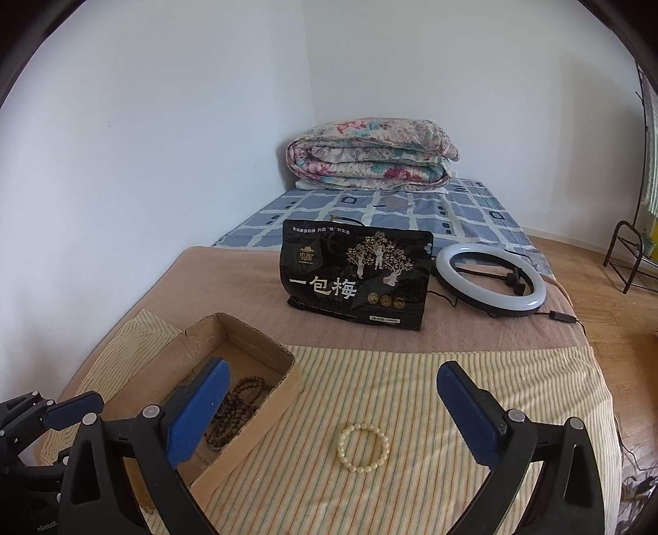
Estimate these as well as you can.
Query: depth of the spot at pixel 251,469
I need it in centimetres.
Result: About 21.7 centimetres.
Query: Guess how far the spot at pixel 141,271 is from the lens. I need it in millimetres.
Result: About 501 millimetres.
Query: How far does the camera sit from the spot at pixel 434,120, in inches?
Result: About 44.7 inches.
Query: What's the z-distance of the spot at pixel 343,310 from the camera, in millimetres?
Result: About 399 millimetres.
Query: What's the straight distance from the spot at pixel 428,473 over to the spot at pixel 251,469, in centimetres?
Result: About 19.2 centimetres.
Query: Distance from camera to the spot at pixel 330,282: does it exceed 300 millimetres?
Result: Yes.
